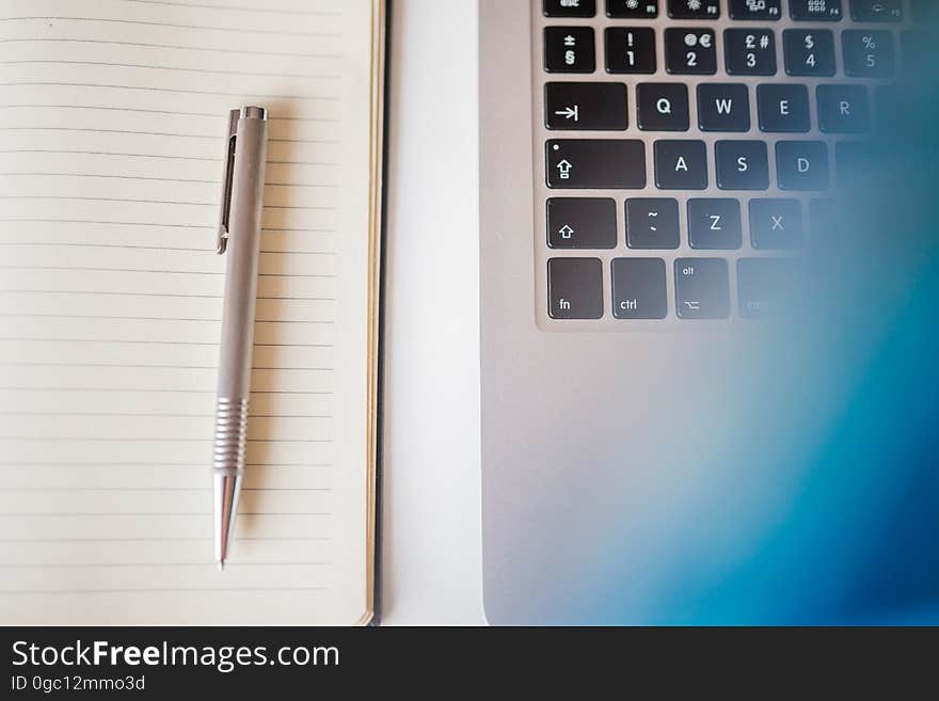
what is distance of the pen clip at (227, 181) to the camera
27.4 centimeters
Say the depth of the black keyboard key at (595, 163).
26.6 centimeters
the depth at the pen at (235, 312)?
26.3 centimeters
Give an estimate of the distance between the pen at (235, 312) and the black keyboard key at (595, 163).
11.8 centimeters
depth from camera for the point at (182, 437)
26.4 centimeters
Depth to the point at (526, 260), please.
26.5 centimeters
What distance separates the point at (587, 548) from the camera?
25.6 centimeters
